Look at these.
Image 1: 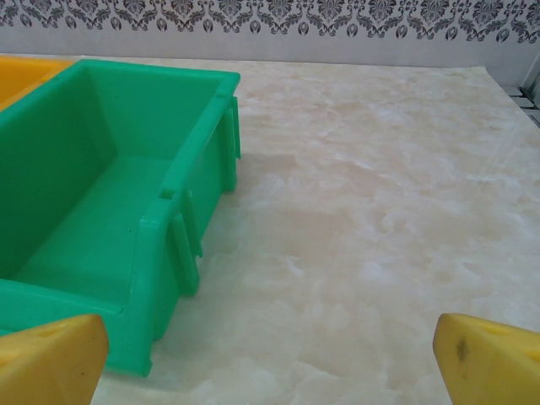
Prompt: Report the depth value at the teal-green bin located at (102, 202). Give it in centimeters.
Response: 24.2 cm.

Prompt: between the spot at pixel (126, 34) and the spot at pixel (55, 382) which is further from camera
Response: The spot at pixel (126, 34).

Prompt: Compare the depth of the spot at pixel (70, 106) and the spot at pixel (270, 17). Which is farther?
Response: The spot at pixel (270, 17).

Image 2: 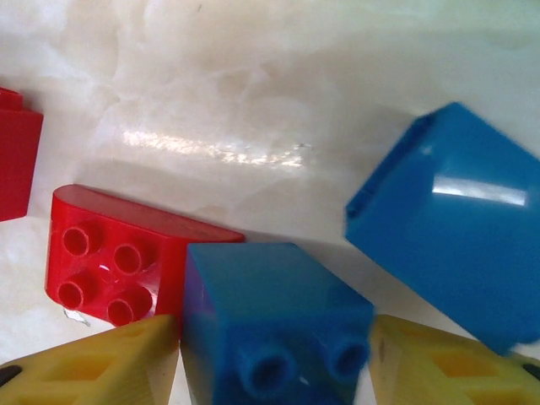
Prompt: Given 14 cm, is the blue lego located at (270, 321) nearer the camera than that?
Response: Yes.

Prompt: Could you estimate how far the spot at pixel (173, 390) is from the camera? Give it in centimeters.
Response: 11.9 cm.

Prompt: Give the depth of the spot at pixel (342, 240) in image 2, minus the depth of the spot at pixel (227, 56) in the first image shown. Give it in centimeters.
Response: -34.1 cm.

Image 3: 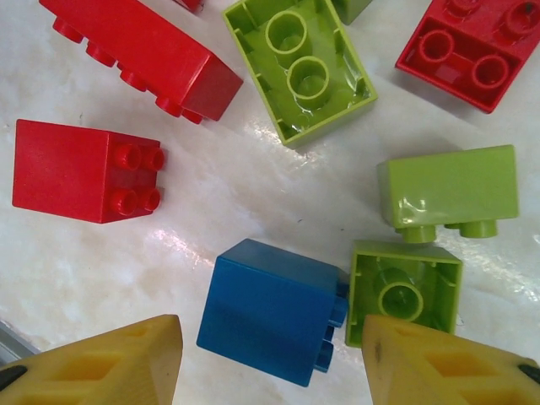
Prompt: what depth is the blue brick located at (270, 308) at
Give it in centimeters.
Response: 10.1 cm.

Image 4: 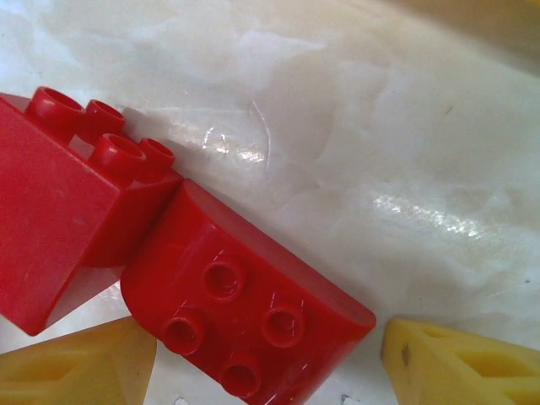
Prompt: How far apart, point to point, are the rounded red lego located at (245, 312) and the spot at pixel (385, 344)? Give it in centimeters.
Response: 4.6 cm.

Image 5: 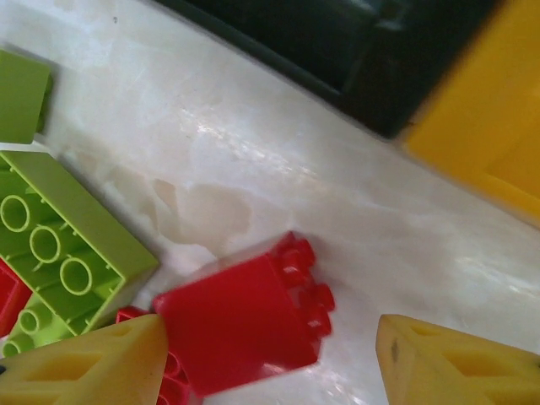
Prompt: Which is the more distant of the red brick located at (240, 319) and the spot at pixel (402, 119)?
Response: The red brick located at (240, 319).

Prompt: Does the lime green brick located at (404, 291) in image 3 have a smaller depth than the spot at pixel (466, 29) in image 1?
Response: Yes.

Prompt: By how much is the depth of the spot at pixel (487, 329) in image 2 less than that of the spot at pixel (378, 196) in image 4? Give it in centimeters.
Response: 2.5 cm.

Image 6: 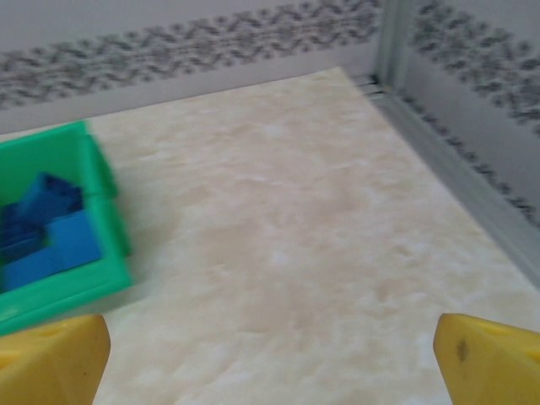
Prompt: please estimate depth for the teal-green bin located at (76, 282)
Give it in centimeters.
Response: 24.8 cm.

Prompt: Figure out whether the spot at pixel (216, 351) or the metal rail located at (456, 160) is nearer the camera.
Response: The spot at pixel (216, 351).

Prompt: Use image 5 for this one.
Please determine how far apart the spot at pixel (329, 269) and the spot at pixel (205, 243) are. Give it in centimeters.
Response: 4.5 cm.

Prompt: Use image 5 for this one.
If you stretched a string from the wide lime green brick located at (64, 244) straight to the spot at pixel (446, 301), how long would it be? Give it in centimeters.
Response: 12.9 cm.

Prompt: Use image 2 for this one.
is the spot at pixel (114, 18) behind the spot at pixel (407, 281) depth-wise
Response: Yes.

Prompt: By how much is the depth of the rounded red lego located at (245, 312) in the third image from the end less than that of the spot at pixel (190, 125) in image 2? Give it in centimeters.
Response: 2.7 cm.

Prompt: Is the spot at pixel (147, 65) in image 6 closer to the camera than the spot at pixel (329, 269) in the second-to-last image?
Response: No.

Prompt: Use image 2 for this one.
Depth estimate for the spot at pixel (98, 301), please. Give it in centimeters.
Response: 9.6 cm.

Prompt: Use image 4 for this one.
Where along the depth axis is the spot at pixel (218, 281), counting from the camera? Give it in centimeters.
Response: 7.4 cm.

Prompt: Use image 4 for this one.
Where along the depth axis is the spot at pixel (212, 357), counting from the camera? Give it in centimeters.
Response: 7.6 cm.

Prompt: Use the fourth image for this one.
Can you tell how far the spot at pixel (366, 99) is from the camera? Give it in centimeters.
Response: 8.3 cm.

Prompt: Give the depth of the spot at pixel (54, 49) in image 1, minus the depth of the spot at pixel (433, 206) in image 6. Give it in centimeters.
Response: 12.6 cm.

